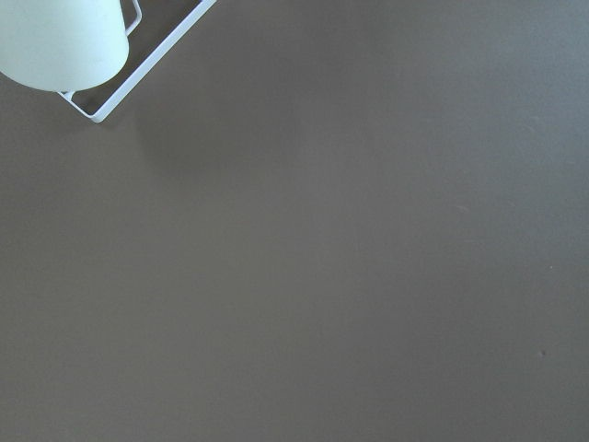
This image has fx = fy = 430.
Estimate how far from the lens the rack @ (93, 116) is. (in cm) A rough figure will do. Answer: 33 centimetres
Estimate how far from the lens the spot at pixel (388, 311) is. (in cm) A rough figure will do. Answer: 34 centimetres
Estimate how far from the lens the spot at pixel (5, 354) is. (in cm) A rough figure will do. Answer: 31 centimetres
Estimate how far from the lens the spot at pixel (352, 135) is. (in cm) A rough figure will do. Answer: 35 centimetres
Estimate how far from the lens the spot at pixel (263, 291) is. (in cm) A rough figure will do. Answer: 33 centimetres
Estimate how far from the lens the spot at pixel (211, 272) is. (in cm) A rough figure will do. Answer: 33 centimetres
